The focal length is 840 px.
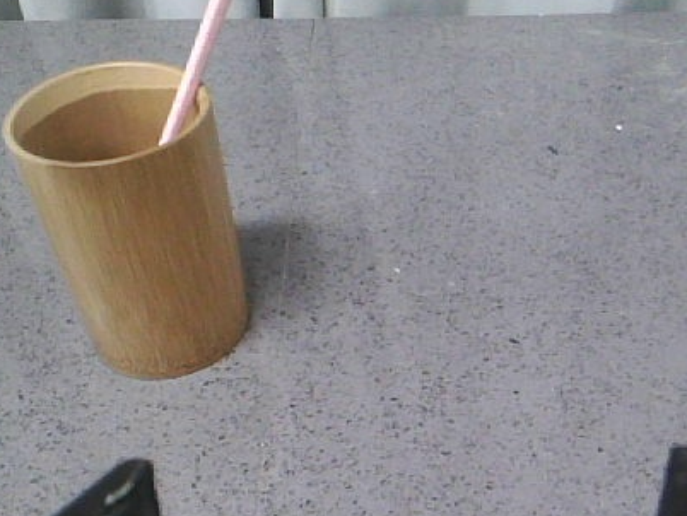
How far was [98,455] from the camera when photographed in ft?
1.260

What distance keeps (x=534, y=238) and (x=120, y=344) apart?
9.22 inches

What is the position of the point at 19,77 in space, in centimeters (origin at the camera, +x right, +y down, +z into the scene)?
(-23.3, -13.0, 63.7)

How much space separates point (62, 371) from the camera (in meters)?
0.423

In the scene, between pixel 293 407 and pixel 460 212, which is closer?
pixel 293 407

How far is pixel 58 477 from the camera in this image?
377 millimetres

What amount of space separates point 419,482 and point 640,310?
0.158 metres

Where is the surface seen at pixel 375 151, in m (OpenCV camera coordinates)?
(0.021, -0.070, 0.555)

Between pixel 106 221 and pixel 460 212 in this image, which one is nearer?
pixel 106 221

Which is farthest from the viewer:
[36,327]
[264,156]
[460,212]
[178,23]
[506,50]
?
[178,23]

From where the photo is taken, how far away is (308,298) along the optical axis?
0.453 m

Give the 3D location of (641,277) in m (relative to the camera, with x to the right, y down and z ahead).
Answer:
(0.164, 0.011, 0.452)

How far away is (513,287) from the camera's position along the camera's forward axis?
17.79 inches

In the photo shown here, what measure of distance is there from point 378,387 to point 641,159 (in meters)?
0.251

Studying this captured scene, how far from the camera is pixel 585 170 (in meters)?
0.528

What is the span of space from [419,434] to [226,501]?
3.54 inches

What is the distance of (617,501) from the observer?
0.350 meters

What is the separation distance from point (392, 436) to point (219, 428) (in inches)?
3.14

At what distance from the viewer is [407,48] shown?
65.2 cm

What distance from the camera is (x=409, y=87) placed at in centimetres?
61.0

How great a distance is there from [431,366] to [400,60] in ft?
0.999

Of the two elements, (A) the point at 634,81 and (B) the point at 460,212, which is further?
(A) the point at 634,81

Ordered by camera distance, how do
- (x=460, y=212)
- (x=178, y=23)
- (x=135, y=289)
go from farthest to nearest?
(x=178, y=23), (x=460, y=212), (x=135, y=289)
